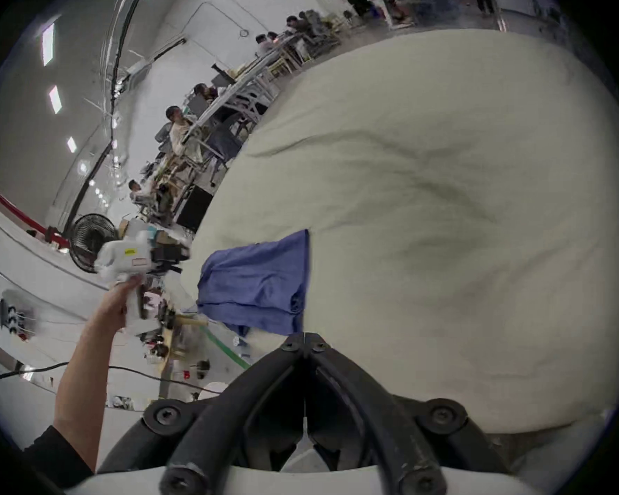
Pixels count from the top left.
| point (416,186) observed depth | 28.8 centimetres |
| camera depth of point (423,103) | 33.6 centimetres |
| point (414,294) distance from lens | 23.8 centimetres |
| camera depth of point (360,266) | 30.1 centimetres |
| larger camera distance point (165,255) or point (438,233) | point (165,255) |
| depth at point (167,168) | 271.1 centimetres |
